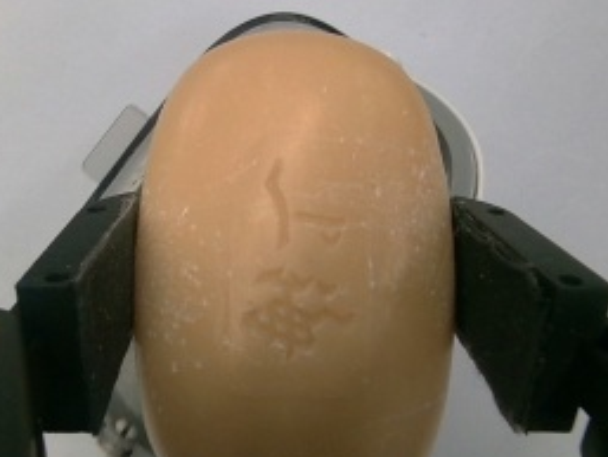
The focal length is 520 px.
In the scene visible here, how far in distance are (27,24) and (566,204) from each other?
0.705 ft

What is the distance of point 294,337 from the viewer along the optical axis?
8.2cm

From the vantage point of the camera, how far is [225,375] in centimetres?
8.2

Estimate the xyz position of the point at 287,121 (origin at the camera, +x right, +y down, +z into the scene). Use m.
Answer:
(-0.003, -0.018, 0.090)

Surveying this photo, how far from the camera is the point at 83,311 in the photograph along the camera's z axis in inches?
2.81

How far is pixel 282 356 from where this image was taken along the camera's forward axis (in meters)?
0.082

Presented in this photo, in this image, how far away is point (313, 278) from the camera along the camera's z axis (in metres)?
0.083

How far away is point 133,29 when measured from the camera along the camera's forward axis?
0.643 ft

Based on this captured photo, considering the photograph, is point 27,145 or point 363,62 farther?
point 27,145

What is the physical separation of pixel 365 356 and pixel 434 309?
1.8 cm

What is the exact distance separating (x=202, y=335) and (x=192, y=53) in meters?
0.143

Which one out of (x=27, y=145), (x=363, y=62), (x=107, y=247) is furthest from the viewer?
(x=27, y=145)

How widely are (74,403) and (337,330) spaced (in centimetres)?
4.2

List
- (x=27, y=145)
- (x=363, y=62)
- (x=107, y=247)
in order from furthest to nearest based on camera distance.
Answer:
1. (x=27, y=145)
2. (x=363, y=62)
3. (x=107, y=247)

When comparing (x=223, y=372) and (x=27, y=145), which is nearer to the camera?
(x=223, y=372)

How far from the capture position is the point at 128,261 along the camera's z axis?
3.64 inches

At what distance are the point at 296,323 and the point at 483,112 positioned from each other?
14.5 centimetres

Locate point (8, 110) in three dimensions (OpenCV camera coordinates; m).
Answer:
(-0.113, -0.045, 0.188)

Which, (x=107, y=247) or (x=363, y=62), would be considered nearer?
(x=107, y=247)

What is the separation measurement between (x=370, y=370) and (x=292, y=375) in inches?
0.51

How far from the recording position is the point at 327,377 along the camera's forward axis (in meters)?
0.082

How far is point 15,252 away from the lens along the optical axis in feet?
0.586

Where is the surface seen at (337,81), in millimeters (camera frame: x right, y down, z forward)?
(6, -27, 96)
